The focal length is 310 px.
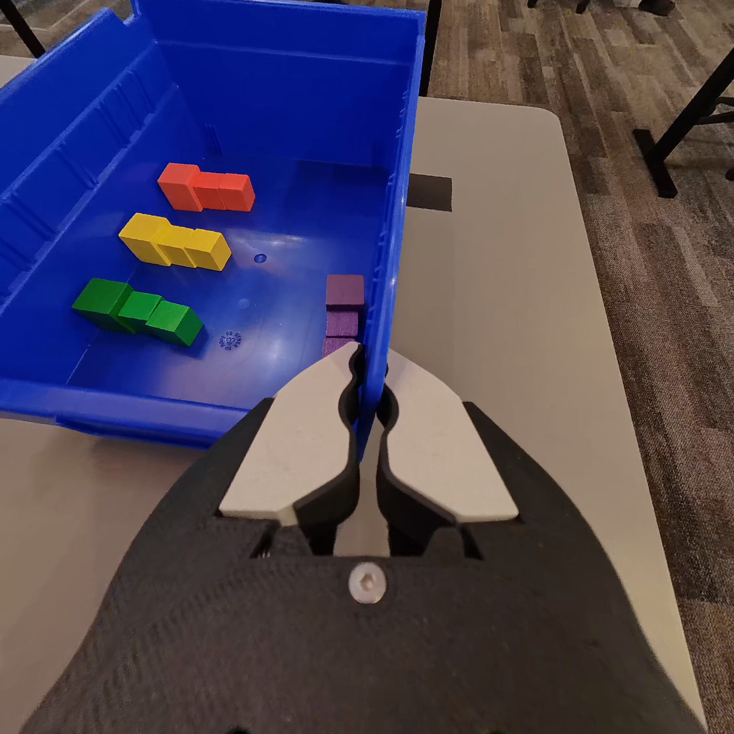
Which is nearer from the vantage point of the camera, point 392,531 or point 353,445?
point 353,445

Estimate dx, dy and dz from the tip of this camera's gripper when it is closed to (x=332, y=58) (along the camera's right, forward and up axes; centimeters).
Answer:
(-2.7, 8.7, 22.4)

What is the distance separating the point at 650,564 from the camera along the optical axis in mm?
162

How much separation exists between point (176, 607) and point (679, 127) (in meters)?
2.438

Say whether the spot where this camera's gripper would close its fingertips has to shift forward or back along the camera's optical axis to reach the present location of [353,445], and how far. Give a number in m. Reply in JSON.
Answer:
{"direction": "back", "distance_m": 0.065}

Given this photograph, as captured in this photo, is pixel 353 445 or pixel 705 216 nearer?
pixel 353 445

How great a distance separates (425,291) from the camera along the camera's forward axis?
9.36 inches

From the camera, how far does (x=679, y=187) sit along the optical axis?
157.2 cm

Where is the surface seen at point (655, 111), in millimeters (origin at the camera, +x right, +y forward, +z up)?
(1774, 1891, 1572)

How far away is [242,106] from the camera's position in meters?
0.266

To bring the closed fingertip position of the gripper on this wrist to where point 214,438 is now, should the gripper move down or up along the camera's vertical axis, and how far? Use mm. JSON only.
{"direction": "down", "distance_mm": 38}

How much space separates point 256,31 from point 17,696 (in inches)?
16.00

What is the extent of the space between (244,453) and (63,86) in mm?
261

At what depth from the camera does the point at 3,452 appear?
0.179m

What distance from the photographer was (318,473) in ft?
0.237

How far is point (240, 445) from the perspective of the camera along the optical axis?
0.079 metres

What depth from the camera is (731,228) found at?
145.4cm

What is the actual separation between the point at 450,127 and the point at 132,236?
32.8 centimetres

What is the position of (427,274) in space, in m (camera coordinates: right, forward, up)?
(0.049, 0.245, 0.074)

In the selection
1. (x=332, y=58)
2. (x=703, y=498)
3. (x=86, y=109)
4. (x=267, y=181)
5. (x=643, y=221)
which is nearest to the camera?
(x=86, y=109)

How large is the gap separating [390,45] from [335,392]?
0.890ft

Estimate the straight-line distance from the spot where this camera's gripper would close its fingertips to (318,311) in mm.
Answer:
92

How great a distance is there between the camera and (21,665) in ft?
0.458

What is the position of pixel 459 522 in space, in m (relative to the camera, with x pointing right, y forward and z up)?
(0.019, 0.063, -0.032)

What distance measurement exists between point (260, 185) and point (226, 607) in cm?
31.7

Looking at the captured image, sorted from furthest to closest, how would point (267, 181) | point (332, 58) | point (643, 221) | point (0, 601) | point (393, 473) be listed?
point (643, 221), point (267, 181), point (332, 58), point (0, 601), point (393, 473)

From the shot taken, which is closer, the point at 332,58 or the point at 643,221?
the point at 332,58
